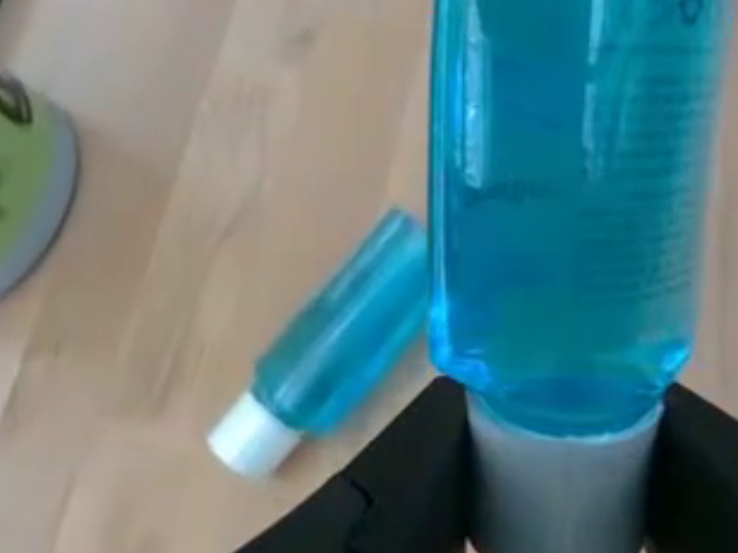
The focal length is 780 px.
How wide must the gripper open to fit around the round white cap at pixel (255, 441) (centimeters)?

2.2

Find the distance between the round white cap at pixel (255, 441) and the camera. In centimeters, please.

22.9

